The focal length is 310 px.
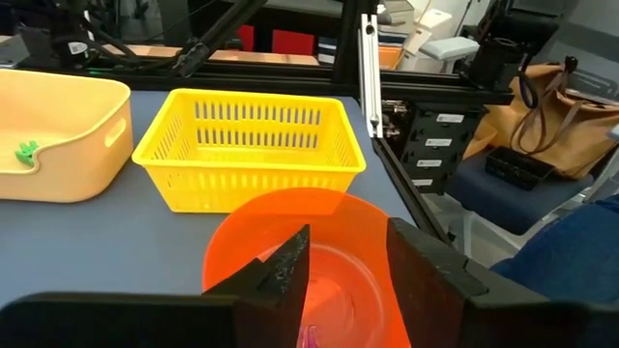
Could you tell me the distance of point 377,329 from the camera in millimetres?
180

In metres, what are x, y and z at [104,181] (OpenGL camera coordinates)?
(-0.158, -0.003, -0.236)

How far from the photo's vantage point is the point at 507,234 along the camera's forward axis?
0.988m

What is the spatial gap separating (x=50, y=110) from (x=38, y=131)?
0.026m

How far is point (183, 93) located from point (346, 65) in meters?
0.229

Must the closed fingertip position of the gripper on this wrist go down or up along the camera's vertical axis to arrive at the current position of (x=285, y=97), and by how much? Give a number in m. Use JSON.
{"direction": "up", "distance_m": 0.093}

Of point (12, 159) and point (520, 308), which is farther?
point (12, 159)

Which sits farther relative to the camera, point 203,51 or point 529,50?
point 529,50

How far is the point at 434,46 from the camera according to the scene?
3.404 ft

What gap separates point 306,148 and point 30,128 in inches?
9.87

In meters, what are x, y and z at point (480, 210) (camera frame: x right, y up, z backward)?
(0.487, -0.096, -0.903)

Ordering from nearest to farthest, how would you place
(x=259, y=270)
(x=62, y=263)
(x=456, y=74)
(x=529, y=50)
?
(x=259, y=270), (x=62, y=263), (x=529, y=50), (x=456, y=74)

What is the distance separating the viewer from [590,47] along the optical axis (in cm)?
189.4

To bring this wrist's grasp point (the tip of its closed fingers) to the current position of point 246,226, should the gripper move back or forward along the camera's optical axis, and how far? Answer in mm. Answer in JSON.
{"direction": "forward", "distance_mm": 82}

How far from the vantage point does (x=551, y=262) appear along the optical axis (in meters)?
0.411

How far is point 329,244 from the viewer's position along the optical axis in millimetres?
224

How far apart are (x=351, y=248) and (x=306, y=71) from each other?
32.4 cm

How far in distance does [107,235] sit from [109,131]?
0.075 m

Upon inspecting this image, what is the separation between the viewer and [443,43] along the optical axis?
106.6 centimetres

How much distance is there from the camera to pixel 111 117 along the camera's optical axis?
224 mm

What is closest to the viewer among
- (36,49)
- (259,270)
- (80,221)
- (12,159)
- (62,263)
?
(259,270)

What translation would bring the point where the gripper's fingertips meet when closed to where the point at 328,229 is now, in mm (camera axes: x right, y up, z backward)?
(1, -18, -111)

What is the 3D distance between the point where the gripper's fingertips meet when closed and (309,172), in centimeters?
10.2

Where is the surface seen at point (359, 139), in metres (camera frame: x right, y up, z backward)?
(0.053, 0.042, -0.354)

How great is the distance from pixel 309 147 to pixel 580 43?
2.469 m

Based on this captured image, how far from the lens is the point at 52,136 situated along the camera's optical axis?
282mm

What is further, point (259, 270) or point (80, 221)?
point (80, 221)
